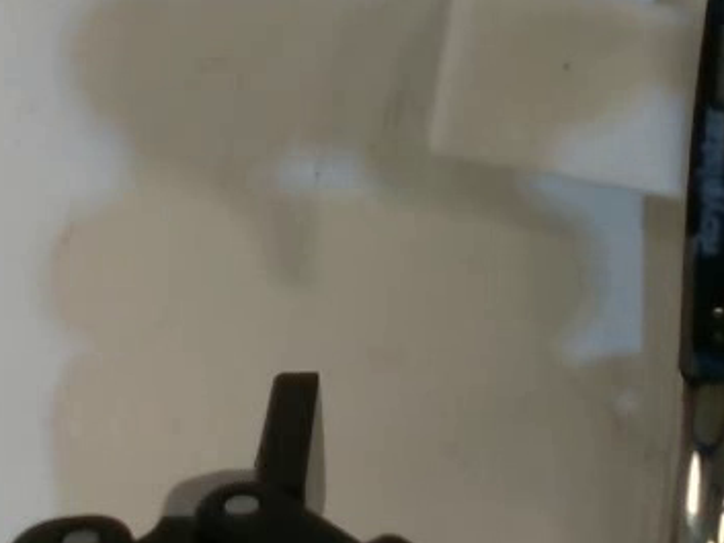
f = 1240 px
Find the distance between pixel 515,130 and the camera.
21.6 centimeters
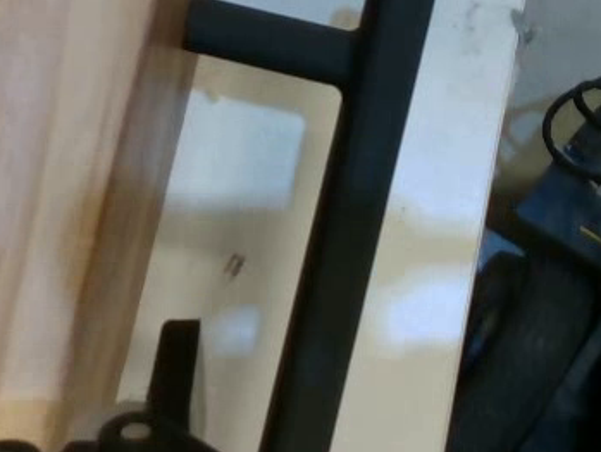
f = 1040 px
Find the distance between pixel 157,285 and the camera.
30.4 centimeters
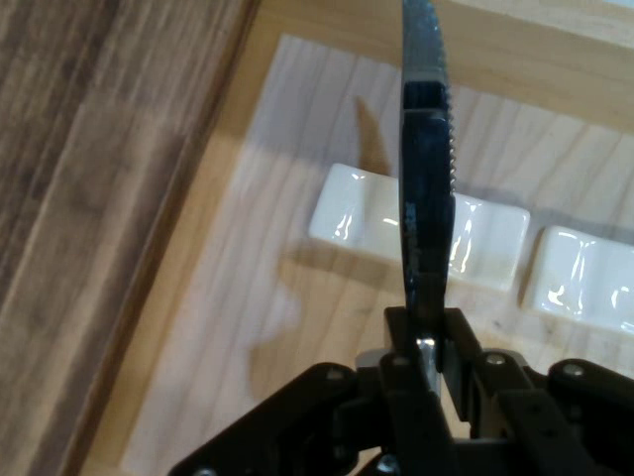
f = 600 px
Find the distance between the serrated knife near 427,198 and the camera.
15.5 centimeters
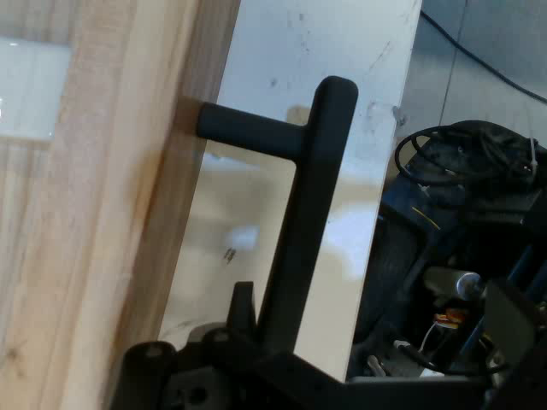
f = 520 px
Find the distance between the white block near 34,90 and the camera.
21.6 centimeters
